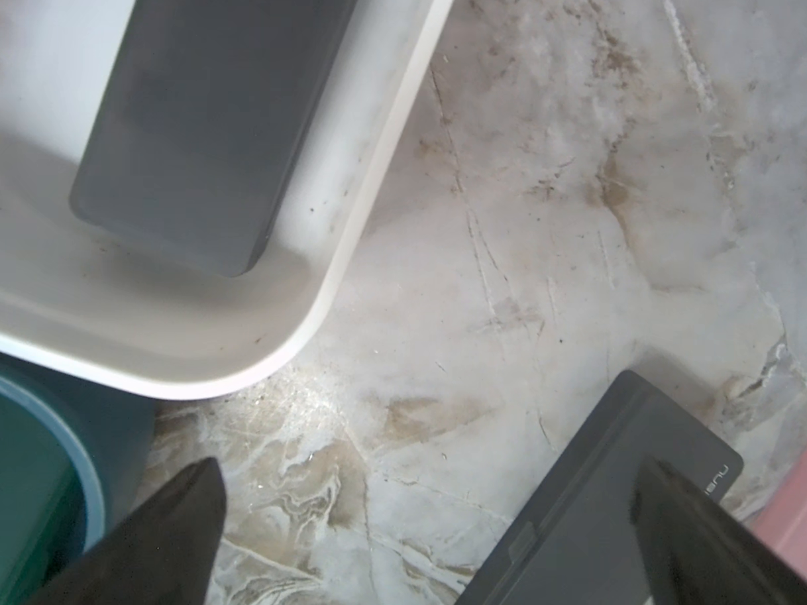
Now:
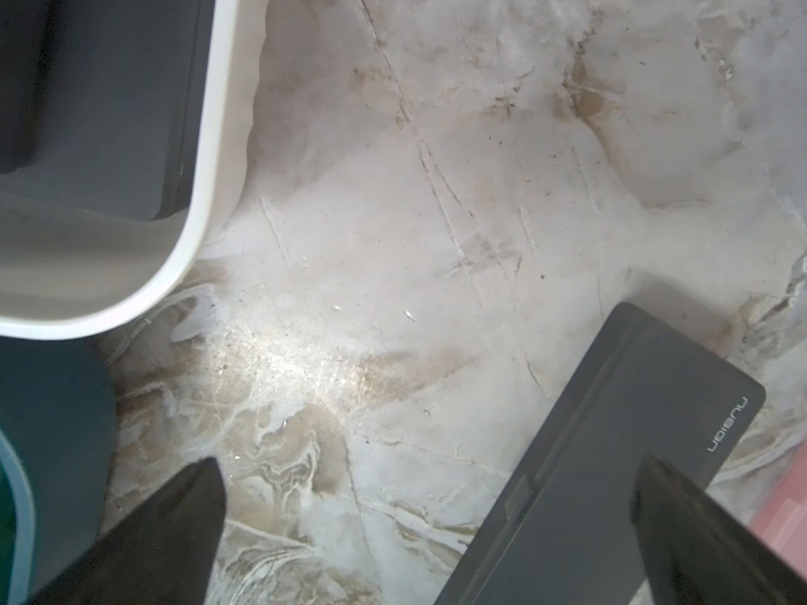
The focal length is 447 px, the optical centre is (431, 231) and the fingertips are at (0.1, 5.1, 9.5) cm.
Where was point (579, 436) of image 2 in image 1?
[585, 489]
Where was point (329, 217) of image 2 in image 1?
[380, 267]
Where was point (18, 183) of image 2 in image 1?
[120, 222]
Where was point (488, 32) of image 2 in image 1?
[539, 124]
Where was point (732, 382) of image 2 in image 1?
[716, 448]
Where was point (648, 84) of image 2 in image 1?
[665, 184]
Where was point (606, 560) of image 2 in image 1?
out of view
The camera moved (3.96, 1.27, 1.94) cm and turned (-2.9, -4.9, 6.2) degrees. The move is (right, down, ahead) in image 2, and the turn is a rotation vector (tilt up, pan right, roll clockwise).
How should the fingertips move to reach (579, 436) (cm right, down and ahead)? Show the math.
Match in image 1: (585, 489)
Lens distortion: small
Without the rotation = (585, 489) rotated by (2.9, 4.9, -6.2) degrees = (651, 448)
Shift in x = 651 - 579 = 72 px
Pixels from centre = 651 - 431 = 220 px
Depth = (focal length * move right - pixels from centre * move ahead) / shift = (447 * 3.96 - 220 * 1.94) / 72 = (1770.12 - 426.8) / 72 = 1343.32 / 72 = 18.7 cm
Right of the camera ≈ 6.2 cm
Down from the camera ≈ 8.0 cm
Offset = (right, down, depth) - fingertips = (6.2, 8.0, 18.7) - (0.1, 5.1, 9.5) = (6.1, 2.9, 9.2) cm
Between the fingers? no
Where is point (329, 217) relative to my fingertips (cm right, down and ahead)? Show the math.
Match in image 1: (380, 267)
Lens distortion: small
Without the rotation = (380, 267) rotated by (2.9, 4.9, -6.2) degrees = (421, 247)
Shift in x = 421 - 329 = 92 px
Pixels from centre = 421 - 431 = -10 px
Depth = (focal length * move right - pixels from centre * move ahead) / shift = (447 * 3.96 - (-10) * 1.94) / 92 = (1770.12 - (-19.4)) / 92 = 1789.52 / 92 = 19.5 cm
Right of the camera = (x - centre x) * depth / focal length = (329 - 431) * 19.5 / 447 = -4.4 cm
Down from the camera = (y - centre y) * depth / focal length = (217 - 231) * 19.5 / 447 = -0.6 cm
Offset = (right, down, depth) - fingertips = (-4.4, -0.6, 19.5) - (0.1, 5.1, 9.5) = (-4.5, -5.7, 10.0) cm
Between the fingers? no
